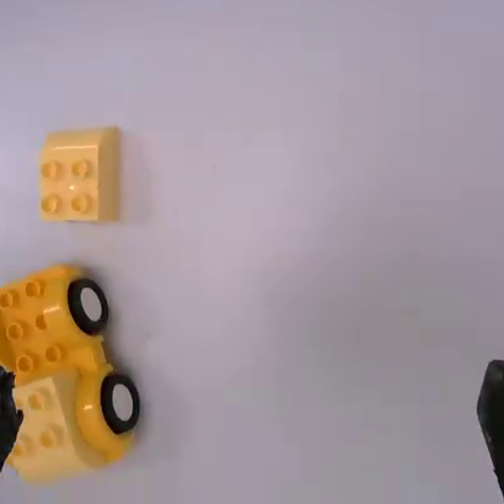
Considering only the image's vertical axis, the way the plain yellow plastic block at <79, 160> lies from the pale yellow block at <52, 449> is up.
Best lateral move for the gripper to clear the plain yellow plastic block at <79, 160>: right.
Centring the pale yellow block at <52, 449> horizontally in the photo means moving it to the right.
